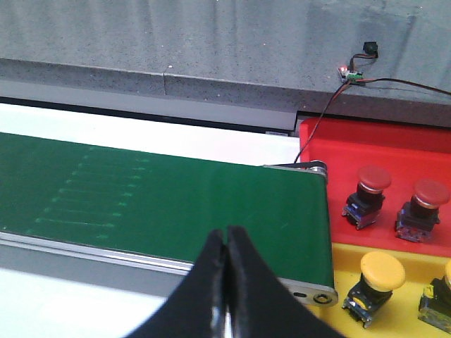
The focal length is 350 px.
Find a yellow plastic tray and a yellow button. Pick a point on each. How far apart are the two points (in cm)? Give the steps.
Yellow plastic tray: pixel (395, 320), depth ≈ 35.2 cm
Yellow button: pixel (384, 272), depth ≈ 30.7 cm
Offset across the image ≈ 7.1 cm
Depth offset = 35.2 - 30.7 = 4.5 cm
Distance = sqrt(offset across the image^2 + depth offset^2) = sqrt(7.1^2 + 4.5^2) = 8.4 cm
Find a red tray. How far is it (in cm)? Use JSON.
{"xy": [416, 153], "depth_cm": 56.2}
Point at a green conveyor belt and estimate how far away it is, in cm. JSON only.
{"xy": [153, 204], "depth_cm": 37.4}
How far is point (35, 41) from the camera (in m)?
0.637
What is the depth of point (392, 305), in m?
0.365
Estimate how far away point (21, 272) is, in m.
0.391
